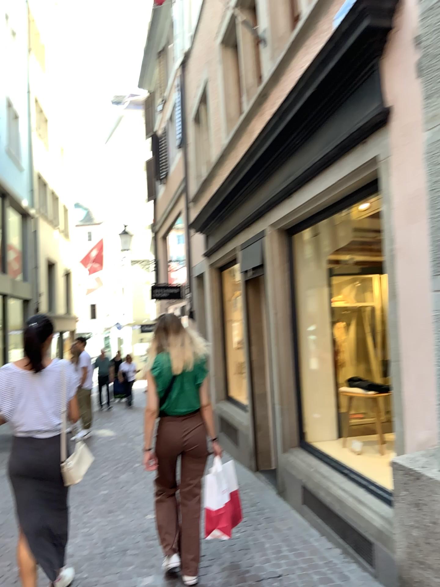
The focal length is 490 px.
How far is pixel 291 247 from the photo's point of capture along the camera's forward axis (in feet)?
15.0

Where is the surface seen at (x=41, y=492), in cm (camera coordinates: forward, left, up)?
(282, 103, -116)

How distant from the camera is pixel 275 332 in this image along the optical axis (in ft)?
14.9

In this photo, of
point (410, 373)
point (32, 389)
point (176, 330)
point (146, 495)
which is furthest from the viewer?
point (146, 495)

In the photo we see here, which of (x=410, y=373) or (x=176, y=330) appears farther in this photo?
(x=176, y=330)

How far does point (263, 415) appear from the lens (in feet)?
15.9

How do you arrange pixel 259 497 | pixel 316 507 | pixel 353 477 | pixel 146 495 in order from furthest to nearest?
pixel 146 495
pixel 259 497
pixel 316 507
pixel 353 477

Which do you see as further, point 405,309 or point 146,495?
point 146,495

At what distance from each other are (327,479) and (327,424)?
95 centimetres

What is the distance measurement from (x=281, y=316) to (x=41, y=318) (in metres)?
2.36

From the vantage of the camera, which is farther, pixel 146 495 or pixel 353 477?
pixel 146 495

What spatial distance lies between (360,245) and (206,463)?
2687 mm

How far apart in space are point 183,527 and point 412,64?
2.90 meters

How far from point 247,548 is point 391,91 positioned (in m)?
3.05

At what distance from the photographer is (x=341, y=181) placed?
3.19 metres

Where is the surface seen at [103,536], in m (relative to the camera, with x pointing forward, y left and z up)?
(3.84, 0.92, -1.91)

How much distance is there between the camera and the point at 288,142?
3.93m

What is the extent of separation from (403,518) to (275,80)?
3.65 metres

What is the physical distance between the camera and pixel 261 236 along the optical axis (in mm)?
4762

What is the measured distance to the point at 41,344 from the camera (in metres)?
2.74

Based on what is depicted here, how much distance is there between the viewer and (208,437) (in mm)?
3133

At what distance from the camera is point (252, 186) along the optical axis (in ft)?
15.9

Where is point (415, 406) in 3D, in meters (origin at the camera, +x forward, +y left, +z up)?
(2.38, -0.94, -0.55)
